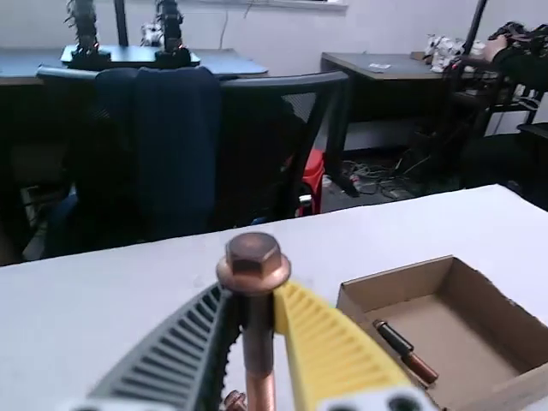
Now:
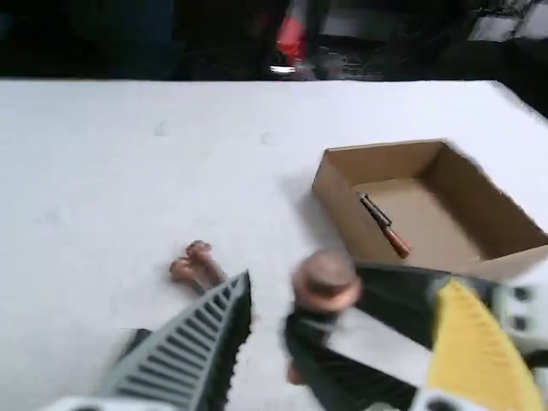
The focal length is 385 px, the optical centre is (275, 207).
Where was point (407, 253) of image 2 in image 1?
[434, 378]
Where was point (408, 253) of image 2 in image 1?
[435, 378]
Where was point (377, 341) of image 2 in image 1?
out of view
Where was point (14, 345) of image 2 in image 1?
out of view
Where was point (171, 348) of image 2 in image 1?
on the gripper
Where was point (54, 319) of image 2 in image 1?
out of view
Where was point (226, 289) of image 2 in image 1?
on the gripper
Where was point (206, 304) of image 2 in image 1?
on the gripper
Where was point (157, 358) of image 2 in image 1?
on the gripper
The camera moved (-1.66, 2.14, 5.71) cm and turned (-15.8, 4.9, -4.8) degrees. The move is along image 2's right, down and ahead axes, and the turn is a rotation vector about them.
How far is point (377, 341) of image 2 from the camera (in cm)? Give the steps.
Match in image 1: out of view, so can't triangulate
Depth by eye ≈ 30.1 cm
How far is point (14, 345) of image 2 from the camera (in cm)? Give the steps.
Match in image 1: out of view, so can't triangulate
Depth by eye ≈ 24.8 cm
